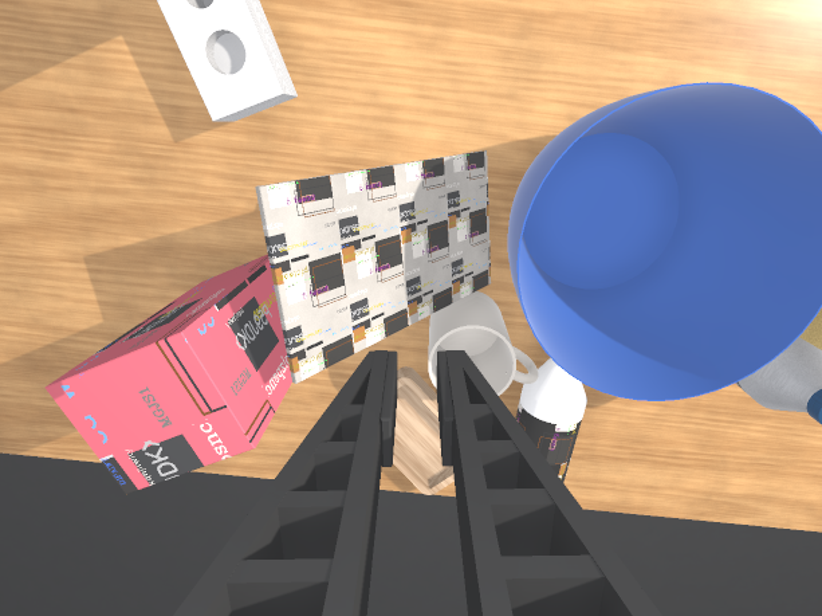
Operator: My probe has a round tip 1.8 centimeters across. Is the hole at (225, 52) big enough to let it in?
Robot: Yes
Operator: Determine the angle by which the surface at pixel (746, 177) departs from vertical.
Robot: ~10 degrees
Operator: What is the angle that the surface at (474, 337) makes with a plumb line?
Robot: ~90 degrees
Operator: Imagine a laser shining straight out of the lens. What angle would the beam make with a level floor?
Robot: ~69 degrees
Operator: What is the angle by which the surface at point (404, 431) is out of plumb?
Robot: ~90 degrees
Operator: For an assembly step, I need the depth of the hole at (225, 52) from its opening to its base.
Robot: ~1.6 centimeters
